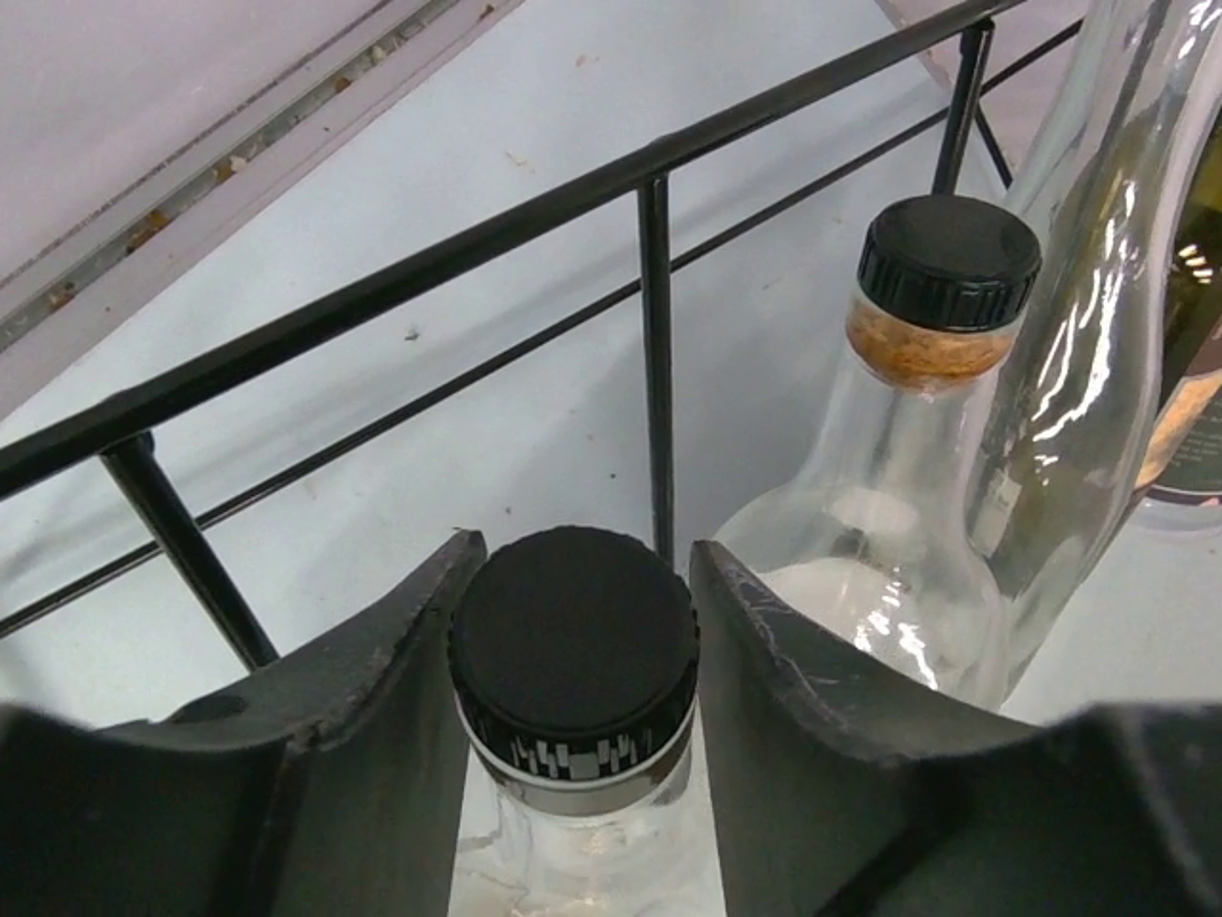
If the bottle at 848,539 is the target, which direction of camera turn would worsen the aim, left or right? left
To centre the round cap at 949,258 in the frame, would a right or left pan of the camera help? right
